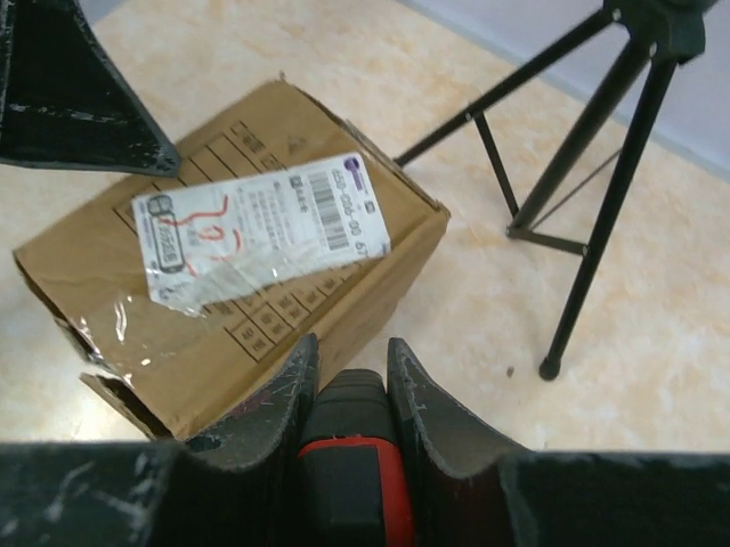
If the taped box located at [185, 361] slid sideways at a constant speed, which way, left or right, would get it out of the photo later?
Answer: right
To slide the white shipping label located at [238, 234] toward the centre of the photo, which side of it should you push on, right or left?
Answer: left
